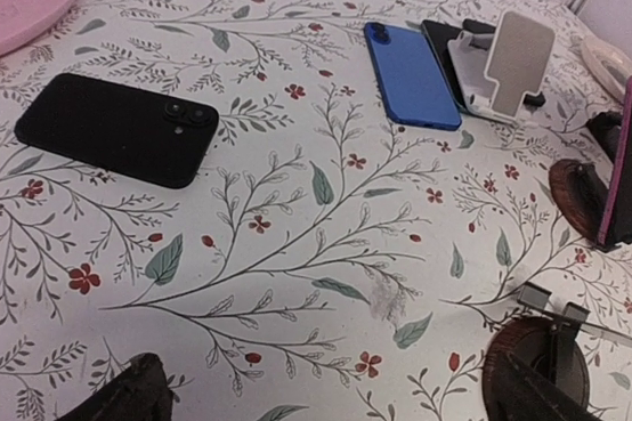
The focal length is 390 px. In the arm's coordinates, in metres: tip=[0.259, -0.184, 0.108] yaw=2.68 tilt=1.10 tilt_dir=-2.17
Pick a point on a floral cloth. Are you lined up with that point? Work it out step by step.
Floral cloth: pixel (317, 292)
Going straight down, the gripper lands at: (278, 405)
Offset right in the picture ≈ 0.019 m
Offset up in the picture ≈ 0.064 m
Picture right, in the arm's axes = (cos(yaw), sin(yaw)) = (cos(2.68), sin(2.68)) = (-0.895, 0.445)
Picture up, in the arm's axes = (-sin(yaw), cos(yaw)) = (-0.445, -0.895)
Move = offset right * picture right + offset up * picture up = 0.019 * (-0.895, 0.445) + 0.064 * (-0.445, -0.895) = (-0.045, -0.049) m
New position = tip + move = (0.259, -0.184) + (-0.045, -0.049) = (0.214, -0.233) m
Distance to move = sqrt((-0.045)^2 + (-0.049)^2) = 0.067 m
Lined up (within 0.02 m)? 0.067 >= 0.02, so no
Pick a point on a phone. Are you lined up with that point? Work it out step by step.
Phone: pixel (143, 135)
Going straight down, the gripper lands at: (278, 405)
Offset right in the picture ≈ -0.103 m
Offset up in the picture ≈ 0.154 m
Picture right, in the arm's axes = (cos(yaw), sin(yaw)) = (cos(2.68), sin(2.68)) = (-0.895, 0.445)
Picture up, in the arm's axes = (-sin(yaw), cos(yaw)) = (-0.445, -0.895)
Move = offset right * picture right + offset up * picture up = -0.103 * (-0.895, 0.445) + 0.154 * (-0.445, -0.895) = (0.024, -0.184) m
New position = tip + move = (0.259, -0.184) + (0.024, -0.184) = (0.283, -0.368) m
Distance to move = sqrt(0.024^2 + (-0.184)^2) = 0.186 m
Lined up (within 0.02 m)? 0.186 >= 0.02, so no
